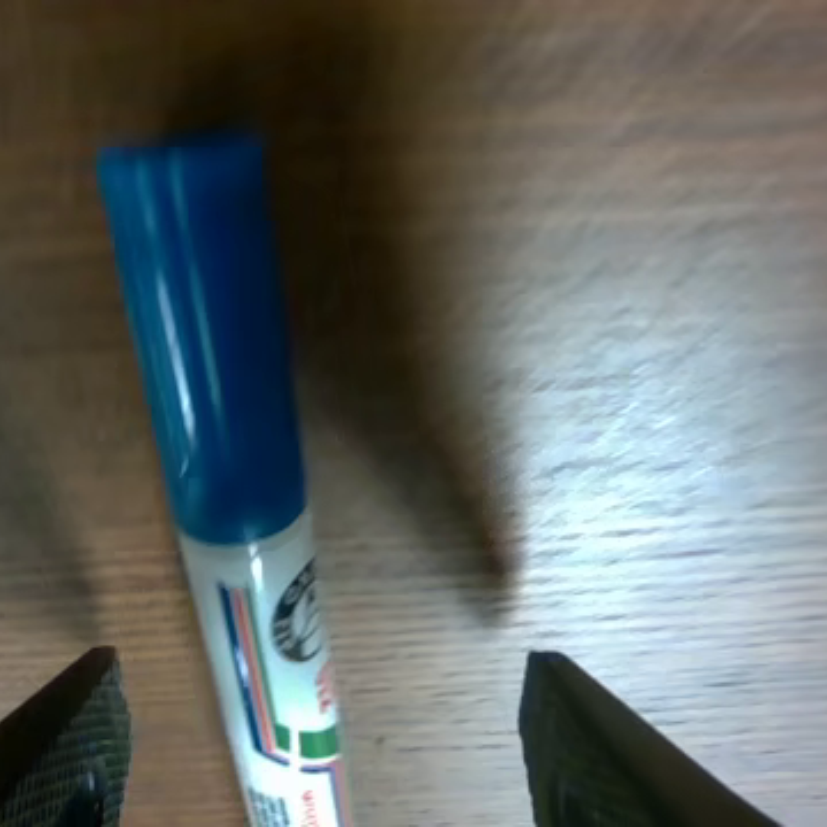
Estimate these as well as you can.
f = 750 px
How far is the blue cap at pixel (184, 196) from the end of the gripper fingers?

6.3 centimeters

